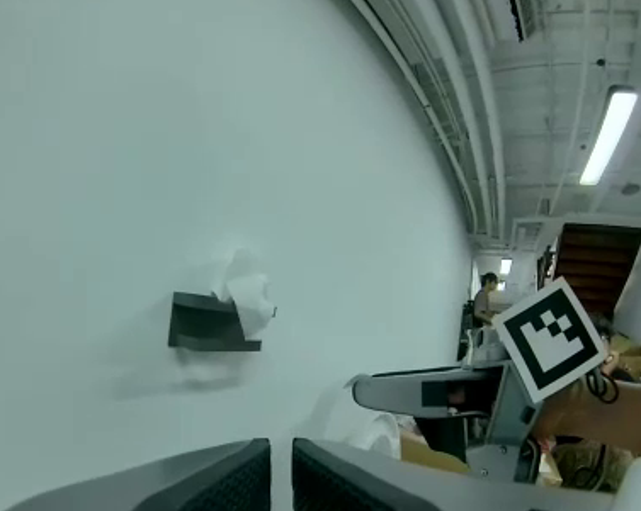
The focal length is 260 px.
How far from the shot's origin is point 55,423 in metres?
0.202

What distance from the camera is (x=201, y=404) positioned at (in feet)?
1.353

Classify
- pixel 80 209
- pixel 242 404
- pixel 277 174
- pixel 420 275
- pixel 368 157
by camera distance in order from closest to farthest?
1. pixel 80 209
2. pixel 242 404
3. pixel 277 174
4. pixel 368 157
5. pixel 420 275

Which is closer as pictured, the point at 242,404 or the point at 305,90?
the point at 242,404

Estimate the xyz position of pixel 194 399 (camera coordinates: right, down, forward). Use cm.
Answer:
(-24.0, 27.4, 40.3)

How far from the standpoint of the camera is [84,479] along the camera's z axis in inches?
8.10

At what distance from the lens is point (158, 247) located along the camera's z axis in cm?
38.4

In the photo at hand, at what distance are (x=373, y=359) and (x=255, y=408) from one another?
2.144ft

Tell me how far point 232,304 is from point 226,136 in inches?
14.12

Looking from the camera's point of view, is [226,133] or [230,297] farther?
[226,133]

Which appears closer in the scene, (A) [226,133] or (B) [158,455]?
(B) [158,455]

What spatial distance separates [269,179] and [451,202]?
2.500 meters

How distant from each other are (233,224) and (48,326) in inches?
14.83

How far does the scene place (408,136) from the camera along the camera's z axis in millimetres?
1537

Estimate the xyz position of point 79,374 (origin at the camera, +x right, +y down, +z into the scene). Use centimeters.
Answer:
(-35.5, 16.1, 25.1)

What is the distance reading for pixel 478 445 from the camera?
14.5 cm

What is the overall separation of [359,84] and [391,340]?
1170mm

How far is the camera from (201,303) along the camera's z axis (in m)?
0.355

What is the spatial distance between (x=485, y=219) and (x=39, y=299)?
12.929 feet

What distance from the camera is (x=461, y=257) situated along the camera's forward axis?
316.1 centimetres

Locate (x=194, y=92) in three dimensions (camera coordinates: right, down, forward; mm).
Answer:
(-234, -338, 452)

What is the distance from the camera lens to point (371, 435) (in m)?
0.470

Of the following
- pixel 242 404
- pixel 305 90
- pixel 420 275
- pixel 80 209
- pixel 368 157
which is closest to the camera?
pixel 80 209
